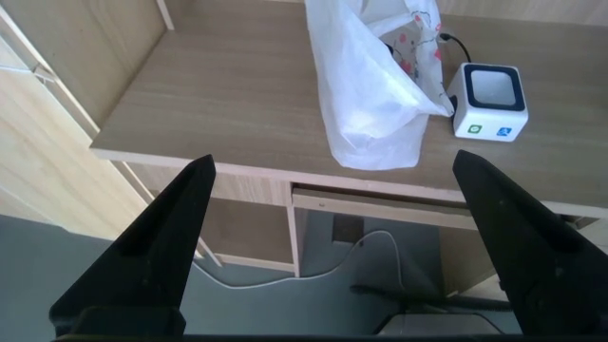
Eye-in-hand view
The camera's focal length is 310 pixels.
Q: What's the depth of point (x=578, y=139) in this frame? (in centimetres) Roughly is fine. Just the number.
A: 50
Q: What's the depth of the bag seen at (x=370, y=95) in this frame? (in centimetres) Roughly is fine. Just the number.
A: 35
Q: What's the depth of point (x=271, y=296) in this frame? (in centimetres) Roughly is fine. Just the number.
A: 102
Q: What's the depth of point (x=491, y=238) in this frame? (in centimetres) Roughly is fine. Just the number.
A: 10
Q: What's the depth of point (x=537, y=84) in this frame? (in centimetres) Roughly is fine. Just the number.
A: 57
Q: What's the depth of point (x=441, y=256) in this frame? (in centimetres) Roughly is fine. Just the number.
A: 108
